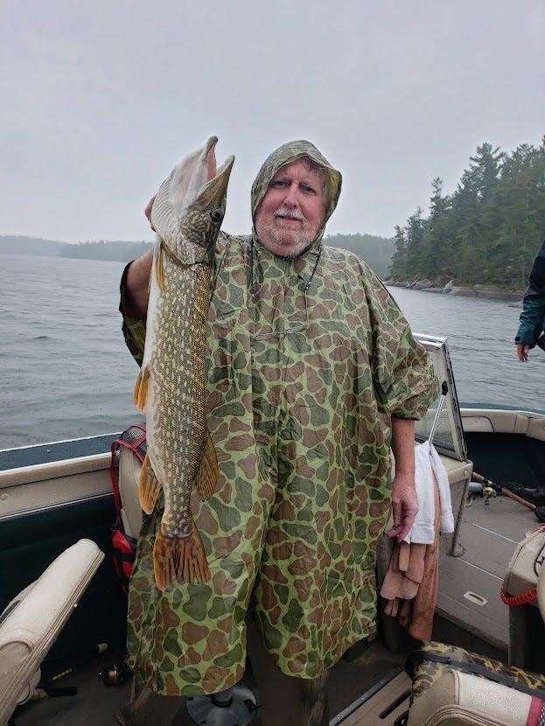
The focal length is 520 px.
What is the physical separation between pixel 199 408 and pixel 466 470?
2.44m

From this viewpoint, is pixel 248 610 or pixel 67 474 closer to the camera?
pixel 248 610

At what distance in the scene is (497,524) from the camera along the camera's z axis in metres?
4.38

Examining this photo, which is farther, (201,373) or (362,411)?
(362,411)

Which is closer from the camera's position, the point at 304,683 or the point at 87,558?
the point at 87,558

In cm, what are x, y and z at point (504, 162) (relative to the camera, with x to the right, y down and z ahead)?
(3123, -2705, 7019)

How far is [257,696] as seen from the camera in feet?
8.33

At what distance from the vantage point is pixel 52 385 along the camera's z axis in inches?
493

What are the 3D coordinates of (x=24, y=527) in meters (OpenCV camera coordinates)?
(-1.17, 0.78, 2.46)

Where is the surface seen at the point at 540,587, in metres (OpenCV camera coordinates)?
(0.85, 0.71, 1.65)

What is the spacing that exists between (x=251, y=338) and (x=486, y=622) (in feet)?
7.39

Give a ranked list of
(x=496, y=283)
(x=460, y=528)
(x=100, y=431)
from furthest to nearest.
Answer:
(x=496, y=283) > (x=100, y=431) > (x=460, y=528)

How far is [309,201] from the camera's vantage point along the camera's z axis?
2150 mm

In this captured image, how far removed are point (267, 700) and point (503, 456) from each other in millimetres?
4023

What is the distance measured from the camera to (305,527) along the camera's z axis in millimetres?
1914

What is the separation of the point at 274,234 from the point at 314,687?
182 cm

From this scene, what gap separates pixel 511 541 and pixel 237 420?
319 cm

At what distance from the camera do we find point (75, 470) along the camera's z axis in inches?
105

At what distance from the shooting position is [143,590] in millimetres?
1992

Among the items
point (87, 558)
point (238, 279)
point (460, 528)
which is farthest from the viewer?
point (460, 528)

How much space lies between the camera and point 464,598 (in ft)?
10.4

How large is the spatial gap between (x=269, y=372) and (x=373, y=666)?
204cm

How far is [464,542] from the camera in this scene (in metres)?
3.94
